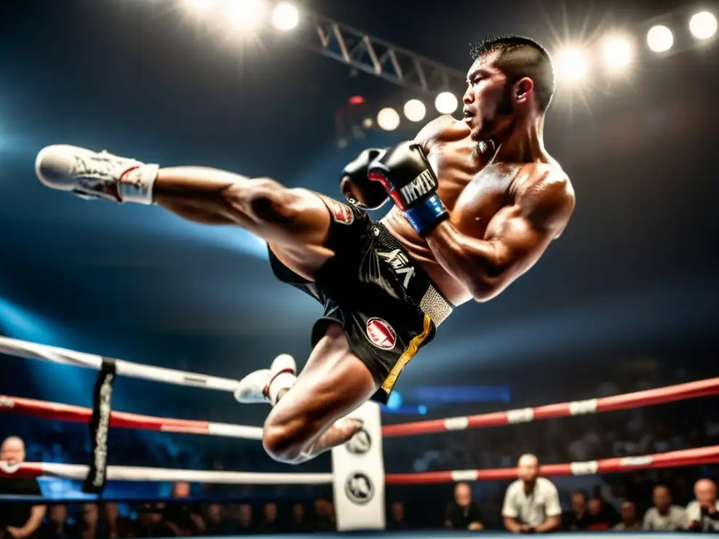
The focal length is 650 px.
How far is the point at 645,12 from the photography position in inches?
198

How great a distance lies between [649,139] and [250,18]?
378cm

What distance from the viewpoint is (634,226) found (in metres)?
7.19

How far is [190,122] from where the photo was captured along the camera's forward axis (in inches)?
259

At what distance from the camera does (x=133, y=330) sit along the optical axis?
834cm

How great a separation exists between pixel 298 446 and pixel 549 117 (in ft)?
16.2

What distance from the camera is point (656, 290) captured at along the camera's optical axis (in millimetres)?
8298

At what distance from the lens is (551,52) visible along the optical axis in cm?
539

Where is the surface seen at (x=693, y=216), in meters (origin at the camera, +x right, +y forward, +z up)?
(3.66, 7.11, 0.58)

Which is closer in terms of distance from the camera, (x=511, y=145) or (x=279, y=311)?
(x=511, y=145)

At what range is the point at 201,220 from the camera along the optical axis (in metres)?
1.47

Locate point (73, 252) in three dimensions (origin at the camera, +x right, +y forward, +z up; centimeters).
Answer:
(-336, 759, 20)

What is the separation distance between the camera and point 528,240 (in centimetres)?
162

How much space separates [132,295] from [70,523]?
4.06m

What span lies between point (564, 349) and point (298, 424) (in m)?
8.00

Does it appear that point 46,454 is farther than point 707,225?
No

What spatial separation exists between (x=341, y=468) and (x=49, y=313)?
5713mm

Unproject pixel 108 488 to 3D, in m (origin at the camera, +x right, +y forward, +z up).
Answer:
(-2.59, 6.64, -2.26)

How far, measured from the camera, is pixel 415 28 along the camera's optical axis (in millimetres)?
5446

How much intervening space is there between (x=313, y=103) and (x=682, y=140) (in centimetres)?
357

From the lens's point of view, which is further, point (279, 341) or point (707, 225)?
point (279, 341)

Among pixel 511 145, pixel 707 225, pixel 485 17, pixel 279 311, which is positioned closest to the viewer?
pixel 511 145

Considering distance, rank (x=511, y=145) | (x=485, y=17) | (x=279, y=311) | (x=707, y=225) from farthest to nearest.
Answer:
1. (x=279, y=311)
2. (x=707, y=225)
3. (x=485, y=17)
4. (x=511, y=145)
